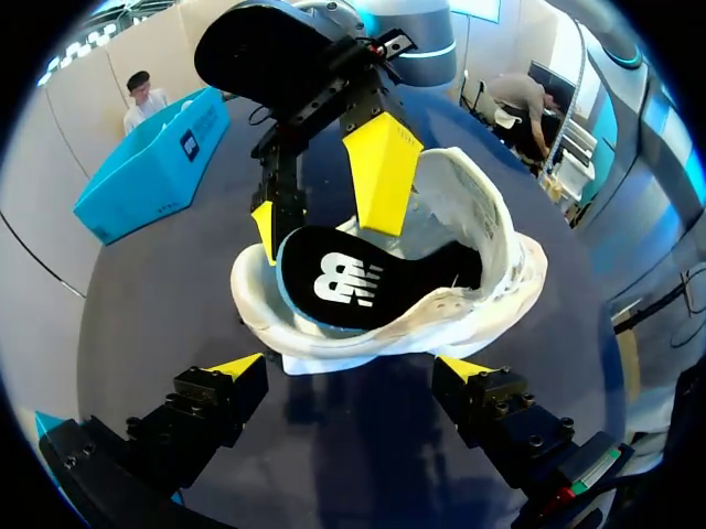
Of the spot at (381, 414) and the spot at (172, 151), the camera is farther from the spot at (172, 151).
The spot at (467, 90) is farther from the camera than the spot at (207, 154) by 37 inches.
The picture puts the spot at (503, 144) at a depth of 15 inches.
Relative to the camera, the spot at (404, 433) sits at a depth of 6 inches.
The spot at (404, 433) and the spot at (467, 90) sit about 87 inches from each other.
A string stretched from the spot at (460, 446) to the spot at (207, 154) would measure 24 inches.
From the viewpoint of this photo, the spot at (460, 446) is 6 inches away.
